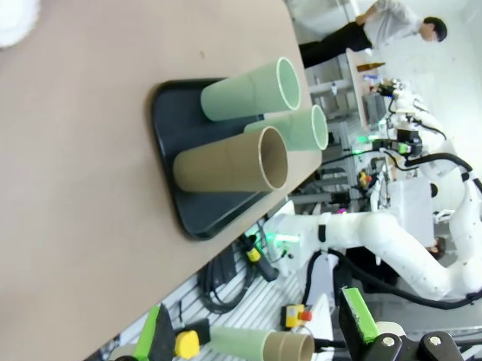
[request] Find the true width of the tan cup at (246,161). Use meters. Reply in plain English.
[reply] Maybe 0.07 m.
[request] What size is the tan cup at (246,161) along its longest edge in meters? Reply in plain English.
[reply] It's about 0.17 m long.
